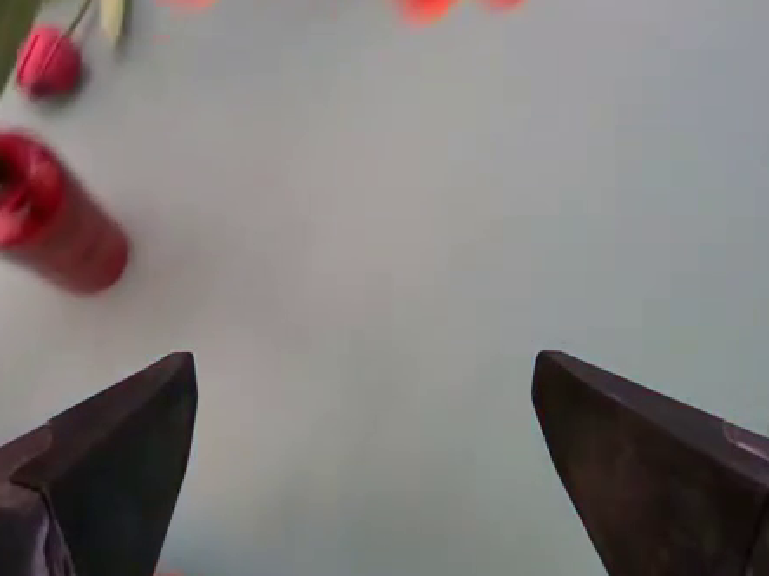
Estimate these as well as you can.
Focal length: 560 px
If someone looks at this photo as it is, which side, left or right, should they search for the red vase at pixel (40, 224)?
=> left
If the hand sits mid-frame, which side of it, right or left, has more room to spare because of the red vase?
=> right
